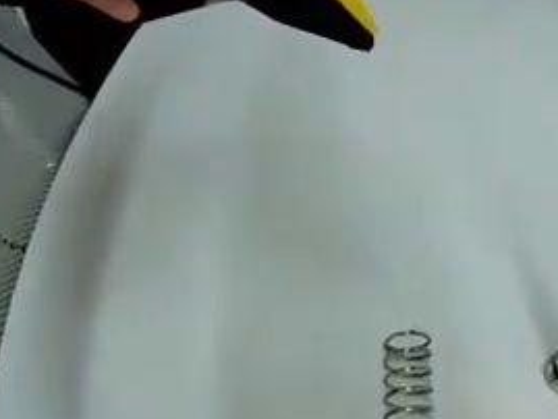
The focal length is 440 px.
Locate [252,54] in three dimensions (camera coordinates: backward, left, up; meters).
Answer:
(-0.293, 0.023, 0.106)

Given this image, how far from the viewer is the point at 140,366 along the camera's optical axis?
156 mm

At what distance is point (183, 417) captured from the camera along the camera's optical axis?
0.138 m

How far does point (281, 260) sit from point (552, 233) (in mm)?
111

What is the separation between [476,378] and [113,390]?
0.434 feet

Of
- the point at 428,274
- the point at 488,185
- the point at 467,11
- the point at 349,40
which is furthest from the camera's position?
the point at 467,11

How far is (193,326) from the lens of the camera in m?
0.162

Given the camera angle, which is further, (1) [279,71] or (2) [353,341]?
(1) [279,71]

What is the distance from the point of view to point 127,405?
146 mm

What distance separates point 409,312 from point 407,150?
85mm

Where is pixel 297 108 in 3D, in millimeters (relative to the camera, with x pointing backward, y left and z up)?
(-239, -9, 55)

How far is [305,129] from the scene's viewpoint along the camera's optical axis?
22.4 cm

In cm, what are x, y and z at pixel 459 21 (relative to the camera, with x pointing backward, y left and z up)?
(-28.4, -12.3, 14.2)

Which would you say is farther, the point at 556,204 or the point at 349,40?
the point at 556,204

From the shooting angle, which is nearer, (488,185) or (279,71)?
(488,185)

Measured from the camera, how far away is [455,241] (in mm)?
161

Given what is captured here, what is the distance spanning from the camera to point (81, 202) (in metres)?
0.229

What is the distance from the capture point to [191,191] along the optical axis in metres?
0.212

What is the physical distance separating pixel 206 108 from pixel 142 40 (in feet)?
0.529

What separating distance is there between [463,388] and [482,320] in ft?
0.087

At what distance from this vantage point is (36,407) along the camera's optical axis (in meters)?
0.153

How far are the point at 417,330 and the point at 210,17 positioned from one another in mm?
325

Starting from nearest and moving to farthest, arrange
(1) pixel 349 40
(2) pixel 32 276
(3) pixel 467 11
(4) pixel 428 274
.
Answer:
1. (1) pixel 349 40
2. (4) pixel 428 274
3. (2) pixel 32 276
4. (3) pixel 467 11
